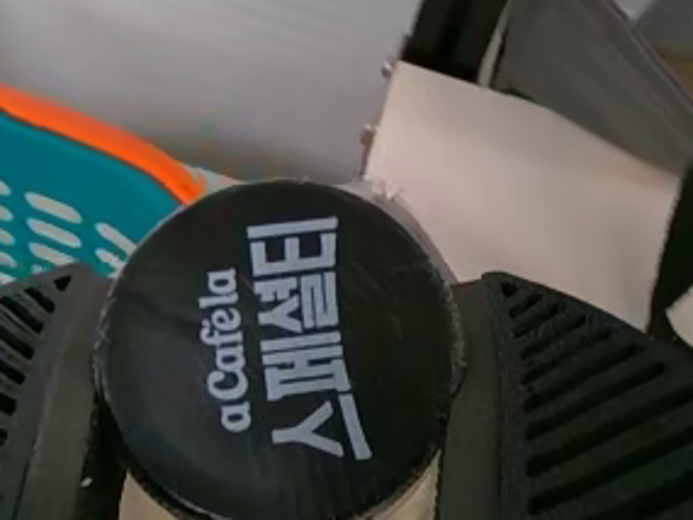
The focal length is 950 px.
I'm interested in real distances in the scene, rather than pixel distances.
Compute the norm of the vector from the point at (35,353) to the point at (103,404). 1.0 cm
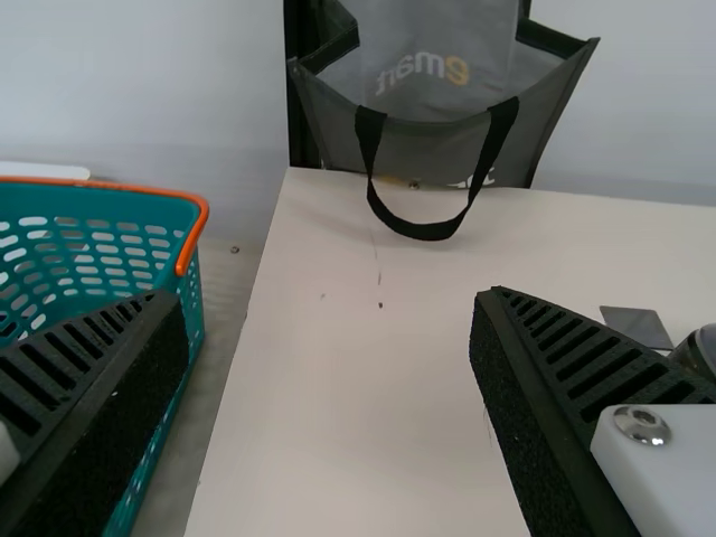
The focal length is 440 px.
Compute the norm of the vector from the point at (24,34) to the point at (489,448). 82.7 cm
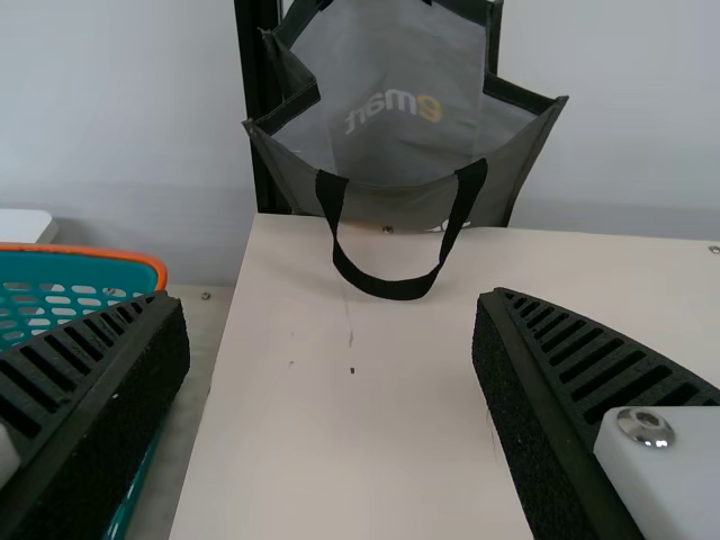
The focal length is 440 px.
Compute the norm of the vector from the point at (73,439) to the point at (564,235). 60.0 cm
